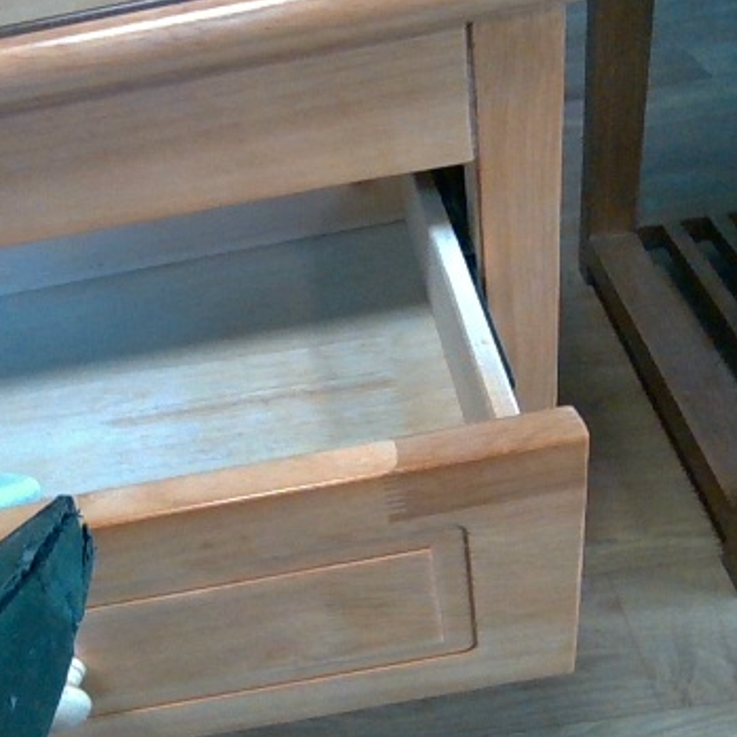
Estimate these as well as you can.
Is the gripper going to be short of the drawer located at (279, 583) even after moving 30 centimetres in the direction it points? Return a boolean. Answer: False
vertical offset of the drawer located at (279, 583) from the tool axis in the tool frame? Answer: Down: 14.9 centimetres
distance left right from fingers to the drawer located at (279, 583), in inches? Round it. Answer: Left: 1 inch
